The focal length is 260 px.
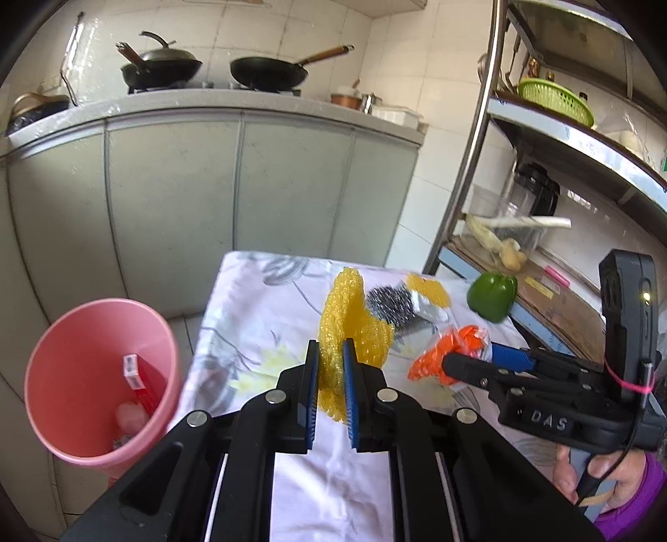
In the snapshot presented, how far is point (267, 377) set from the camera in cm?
24.6

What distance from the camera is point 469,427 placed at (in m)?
0.061

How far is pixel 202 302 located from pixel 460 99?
1.302 metres

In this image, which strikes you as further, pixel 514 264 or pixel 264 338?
pixel 514 264

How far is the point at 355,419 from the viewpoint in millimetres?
73

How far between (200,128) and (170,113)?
10.3 centimetres

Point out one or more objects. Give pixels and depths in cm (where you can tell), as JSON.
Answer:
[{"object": "pink bin", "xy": [100, 375]}, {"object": "red box", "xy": [140, 384], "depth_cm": 27.6}, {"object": "green pepper", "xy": [492, 296], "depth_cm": 38.3}, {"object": "yellow foam net", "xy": [350, 321]}, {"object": "cloth-covered table", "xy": [267, 317], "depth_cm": 31.7}, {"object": "metal shelf rack", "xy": [471, 167], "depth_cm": 48.8}]

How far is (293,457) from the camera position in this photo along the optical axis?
18.0 cm

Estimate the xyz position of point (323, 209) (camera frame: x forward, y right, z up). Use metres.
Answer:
(0.923, -0.031, 0.277)

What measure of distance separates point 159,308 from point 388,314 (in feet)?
2.650

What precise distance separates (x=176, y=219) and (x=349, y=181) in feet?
2.037

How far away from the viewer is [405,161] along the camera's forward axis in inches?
39.07

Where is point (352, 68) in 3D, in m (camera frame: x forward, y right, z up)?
(1.093, 0.120, 1.245)

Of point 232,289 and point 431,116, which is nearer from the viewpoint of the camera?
point 232,289

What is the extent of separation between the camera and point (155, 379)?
31.8 centimetres

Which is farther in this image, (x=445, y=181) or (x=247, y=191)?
(x=445, y=181)

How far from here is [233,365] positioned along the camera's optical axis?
245 mm

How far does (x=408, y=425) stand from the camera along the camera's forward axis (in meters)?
0.065
